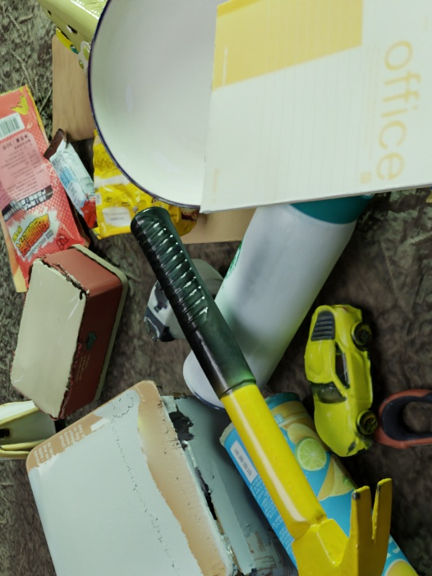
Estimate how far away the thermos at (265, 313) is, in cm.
53.2
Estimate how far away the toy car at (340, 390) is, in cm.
51.8
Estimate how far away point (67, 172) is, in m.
0.768
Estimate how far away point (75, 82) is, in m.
0.760
